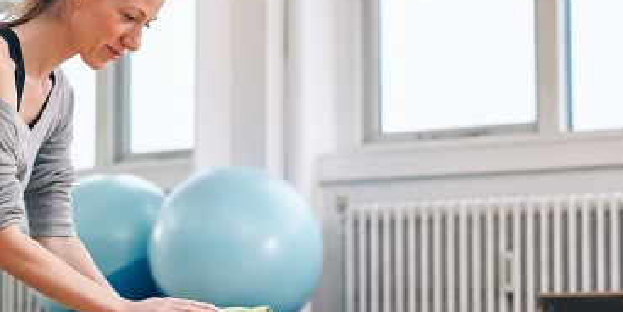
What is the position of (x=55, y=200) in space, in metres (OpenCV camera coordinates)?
(-0.42, 0.07, 2.57)

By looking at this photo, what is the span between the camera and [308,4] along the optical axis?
5.96 metres

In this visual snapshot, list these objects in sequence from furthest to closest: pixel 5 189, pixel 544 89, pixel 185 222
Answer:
pixel 544 89, pixel 185 222, pixel 5 189

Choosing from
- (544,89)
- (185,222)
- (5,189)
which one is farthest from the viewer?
(544,89)

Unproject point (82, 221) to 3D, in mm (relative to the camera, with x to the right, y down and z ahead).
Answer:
(-732, 208, 4976)

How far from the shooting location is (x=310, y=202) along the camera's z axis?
19.4 ft

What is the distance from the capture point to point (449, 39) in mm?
6059

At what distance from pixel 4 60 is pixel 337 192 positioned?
12.1 feet

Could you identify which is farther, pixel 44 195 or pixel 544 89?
pixel 544 89

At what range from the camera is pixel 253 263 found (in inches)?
189

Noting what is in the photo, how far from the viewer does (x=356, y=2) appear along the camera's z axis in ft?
20.3

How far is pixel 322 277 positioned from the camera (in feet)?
19.3

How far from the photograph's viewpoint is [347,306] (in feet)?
19.0

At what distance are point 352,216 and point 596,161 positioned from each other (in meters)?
0.94

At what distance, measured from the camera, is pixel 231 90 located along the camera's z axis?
5.92m

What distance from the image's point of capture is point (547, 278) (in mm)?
5413

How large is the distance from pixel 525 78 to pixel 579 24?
0.93 feet

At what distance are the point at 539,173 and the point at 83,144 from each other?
170 centimetres

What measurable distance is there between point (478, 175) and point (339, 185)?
56 centimetres

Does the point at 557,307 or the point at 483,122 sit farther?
the point at 483,122

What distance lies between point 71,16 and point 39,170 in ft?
1.13

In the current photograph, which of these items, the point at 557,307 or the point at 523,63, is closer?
the point at 557,307

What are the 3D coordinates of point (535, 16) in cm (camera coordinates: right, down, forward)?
(83, -52, 579)
